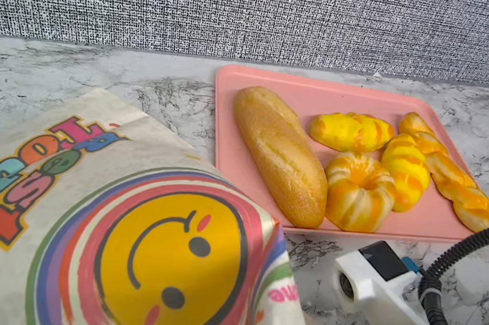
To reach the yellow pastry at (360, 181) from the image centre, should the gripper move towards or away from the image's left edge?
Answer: Away from.
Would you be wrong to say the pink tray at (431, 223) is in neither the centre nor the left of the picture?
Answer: No.
